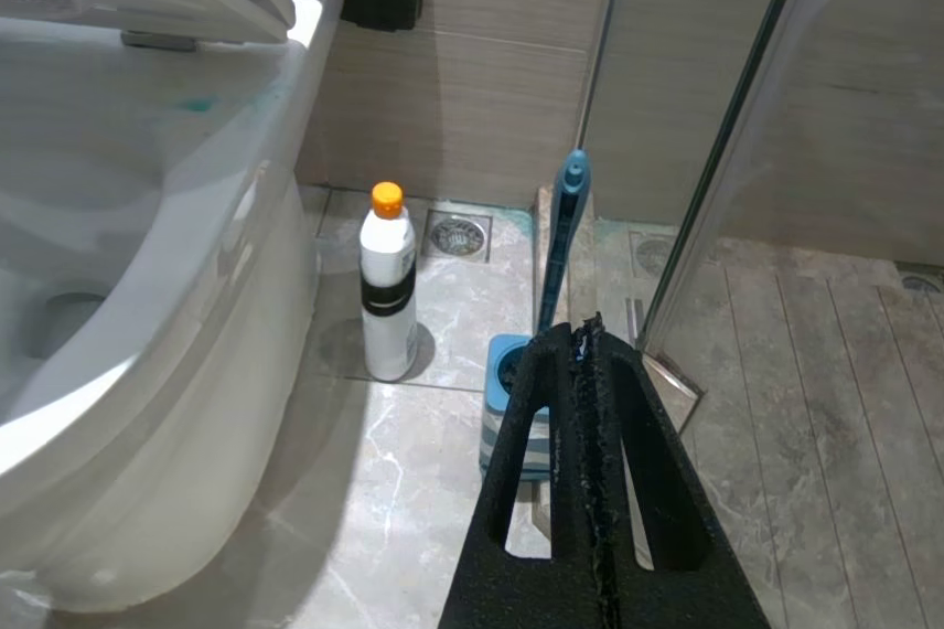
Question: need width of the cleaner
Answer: 6.2 cm

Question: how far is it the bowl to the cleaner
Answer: 36.6 cm

